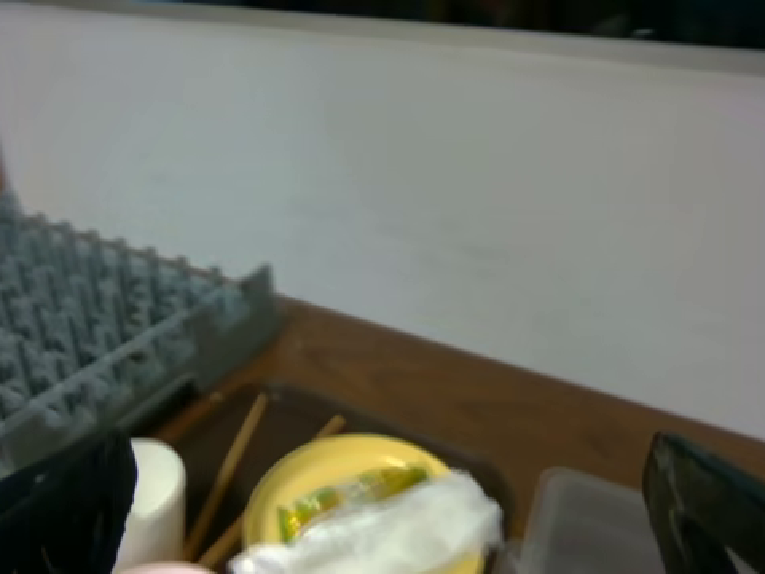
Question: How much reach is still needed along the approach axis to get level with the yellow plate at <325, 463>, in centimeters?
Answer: approximately 28.9 cm

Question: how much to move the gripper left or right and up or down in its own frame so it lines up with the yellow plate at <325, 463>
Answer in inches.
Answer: 2.1 in to the left, 10.7 in down

